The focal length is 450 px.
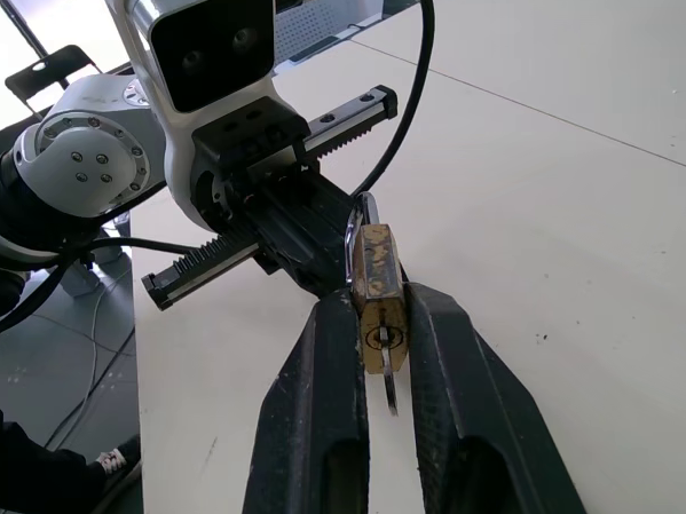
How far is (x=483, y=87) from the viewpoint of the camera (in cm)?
43.5

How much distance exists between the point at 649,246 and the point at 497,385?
233mm

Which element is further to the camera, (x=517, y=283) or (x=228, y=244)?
(x=517, y=283)

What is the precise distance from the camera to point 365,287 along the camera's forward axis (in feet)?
0.304

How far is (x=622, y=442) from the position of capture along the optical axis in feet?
0.610

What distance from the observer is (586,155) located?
31.8 cm

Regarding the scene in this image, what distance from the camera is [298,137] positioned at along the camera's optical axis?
0.552ft

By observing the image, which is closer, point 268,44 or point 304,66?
point 268,44

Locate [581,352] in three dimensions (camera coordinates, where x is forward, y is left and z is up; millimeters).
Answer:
(218, -115, -46)

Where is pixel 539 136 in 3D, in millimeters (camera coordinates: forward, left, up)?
(352, -152, 93)

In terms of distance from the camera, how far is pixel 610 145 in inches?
12.46

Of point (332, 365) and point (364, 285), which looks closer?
point (332, 365)

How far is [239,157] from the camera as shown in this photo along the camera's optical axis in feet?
0.509

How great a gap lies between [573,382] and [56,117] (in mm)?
269

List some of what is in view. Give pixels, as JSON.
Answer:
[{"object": "thin metal key", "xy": [392, 390]}]

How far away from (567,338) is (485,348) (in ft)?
0.584

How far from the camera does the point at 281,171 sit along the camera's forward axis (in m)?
0.170

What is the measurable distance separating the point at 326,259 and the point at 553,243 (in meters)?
0.184
